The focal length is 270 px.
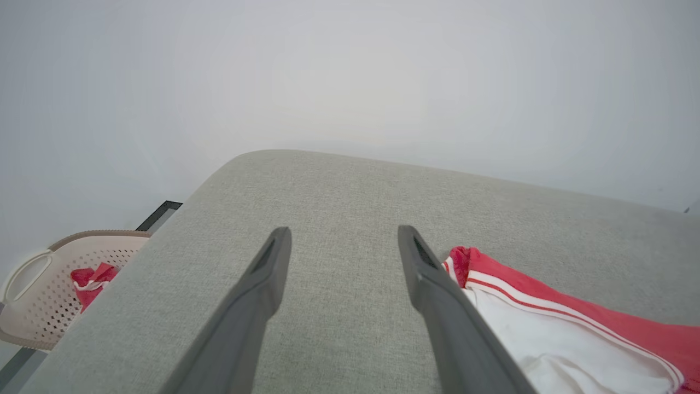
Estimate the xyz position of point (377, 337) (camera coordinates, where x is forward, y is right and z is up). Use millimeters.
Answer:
(215, 26, -121)

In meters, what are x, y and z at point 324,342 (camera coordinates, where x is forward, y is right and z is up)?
(0.210, -0.017, -0.122)

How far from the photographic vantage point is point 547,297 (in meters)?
0.232

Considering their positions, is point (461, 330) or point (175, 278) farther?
point (175, 278)

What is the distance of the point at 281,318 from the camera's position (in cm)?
22.4

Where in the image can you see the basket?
(44, 274)

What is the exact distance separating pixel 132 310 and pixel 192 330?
6.3cm

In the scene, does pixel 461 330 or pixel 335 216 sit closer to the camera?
pixel 461 330

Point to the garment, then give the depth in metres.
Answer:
(547, 328), 0.211 metres

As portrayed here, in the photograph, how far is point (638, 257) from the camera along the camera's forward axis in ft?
0.888

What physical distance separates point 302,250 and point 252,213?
3.47 inches

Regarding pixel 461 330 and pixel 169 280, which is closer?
pixel 461 330

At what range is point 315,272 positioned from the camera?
259 mm

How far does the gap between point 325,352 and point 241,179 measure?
10.18 inches

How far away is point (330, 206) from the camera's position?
33.4 centimetres

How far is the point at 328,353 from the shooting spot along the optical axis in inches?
8.02

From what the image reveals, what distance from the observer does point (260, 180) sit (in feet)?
1.235

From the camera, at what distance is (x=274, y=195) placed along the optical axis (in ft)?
1.151

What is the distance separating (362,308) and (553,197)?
30.4 centimetres
